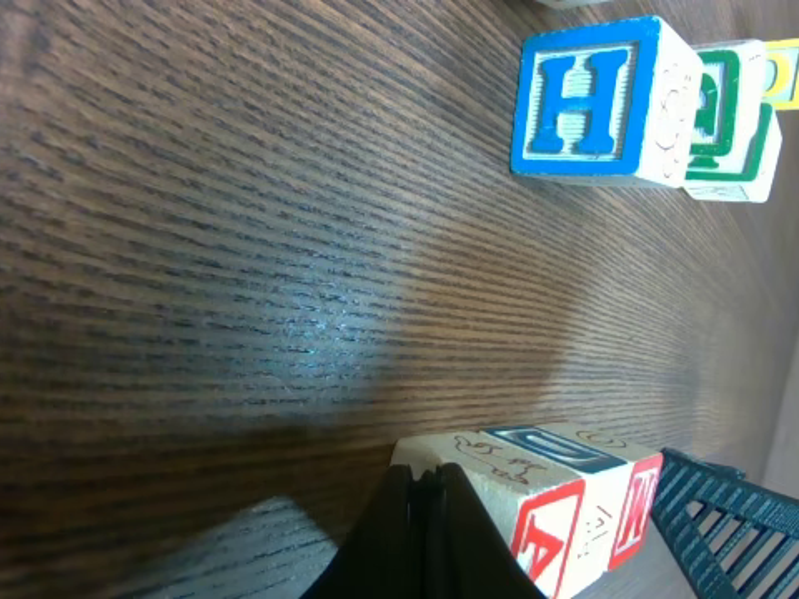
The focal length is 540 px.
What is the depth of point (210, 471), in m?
0.080
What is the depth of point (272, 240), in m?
0.080
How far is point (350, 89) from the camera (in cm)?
8.5
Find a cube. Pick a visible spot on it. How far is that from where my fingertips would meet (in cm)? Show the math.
Where the fingertips would meet: pixel (420, 492), depth: about 9.5 cm
Cube: pixel (610, 77), depth: about 10.6 cm
Ahead = object depth - fingertip depth = 10.6 - 9.5 = 1.1 cm
Right of the fingertips: about 3.7 cm
Down from the fingertips: about -7.8 cm
Distance = sqrt(ahead^2 + right^2 + down^2) = sqrt(1.1^2 + 3.7^2 + (-7.8)^2) = 8.7 cm
